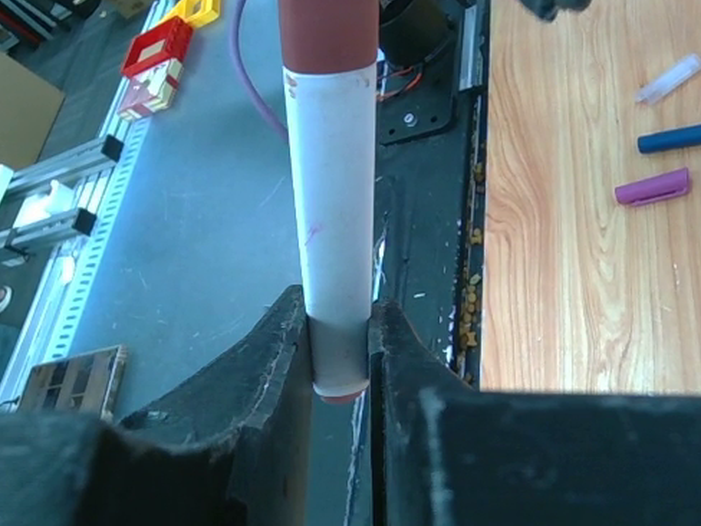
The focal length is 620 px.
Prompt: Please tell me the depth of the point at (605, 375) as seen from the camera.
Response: 34.0 cm

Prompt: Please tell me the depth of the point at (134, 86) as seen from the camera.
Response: 83.4 cm

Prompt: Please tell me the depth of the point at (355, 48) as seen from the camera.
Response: 8.3 cm

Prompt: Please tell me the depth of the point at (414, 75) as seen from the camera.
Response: 52.6 cm

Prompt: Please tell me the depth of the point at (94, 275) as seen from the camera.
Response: 71.5 cm

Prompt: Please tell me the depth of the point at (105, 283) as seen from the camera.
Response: 69.4 cm

